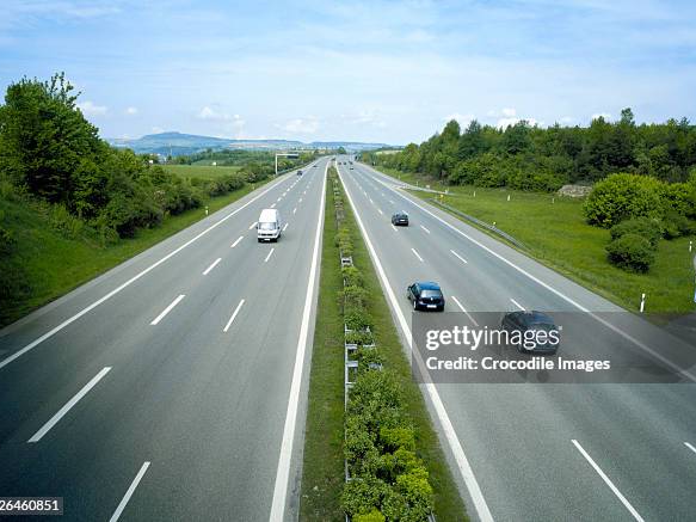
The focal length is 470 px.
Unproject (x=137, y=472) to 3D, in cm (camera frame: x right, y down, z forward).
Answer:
(-501, 504, 1109)

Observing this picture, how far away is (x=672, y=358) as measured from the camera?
18.1 metres

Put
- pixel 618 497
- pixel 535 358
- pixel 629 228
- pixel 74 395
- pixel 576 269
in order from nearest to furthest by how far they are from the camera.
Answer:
pixel 618 497
pixel 74 395
pixel 535 358
pixel 576 269
pixel 629 228

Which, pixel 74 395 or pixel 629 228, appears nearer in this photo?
pixel 74 395

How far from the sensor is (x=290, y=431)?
12.9m

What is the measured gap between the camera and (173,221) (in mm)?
45342

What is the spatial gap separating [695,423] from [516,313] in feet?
21.0

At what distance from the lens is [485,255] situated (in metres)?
34.9

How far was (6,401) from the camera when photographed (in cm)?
1386

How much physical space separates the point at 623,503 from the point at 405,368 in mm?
7592

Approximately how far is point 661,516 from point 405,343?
10049mm

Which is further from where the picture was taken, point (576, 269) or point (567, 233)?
point (567, 233)

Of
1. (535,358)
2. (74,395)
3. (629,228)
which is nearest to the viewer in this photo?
(74,395)

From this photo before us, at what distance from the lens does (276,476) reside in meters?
11.2

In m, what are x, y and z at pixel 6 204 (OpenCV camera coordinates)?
(-21.99, -3.61, 29.95)

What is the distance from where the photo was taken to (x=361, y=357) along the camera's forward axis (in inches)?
606

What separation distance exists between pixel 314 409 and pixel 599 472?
766 cm

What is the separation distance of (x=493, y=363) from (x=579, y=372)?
2986 millimetres

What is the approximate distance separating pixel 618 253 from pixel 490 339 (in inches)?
844

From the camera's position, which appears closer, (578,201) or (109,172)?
(109,172)

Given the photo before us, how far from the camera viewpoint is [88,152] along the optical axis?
35.4 meters

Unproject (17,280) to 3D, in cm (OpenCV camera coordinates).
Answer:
(-1670, 97, 2348)

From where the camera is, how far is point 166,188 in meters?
46.9
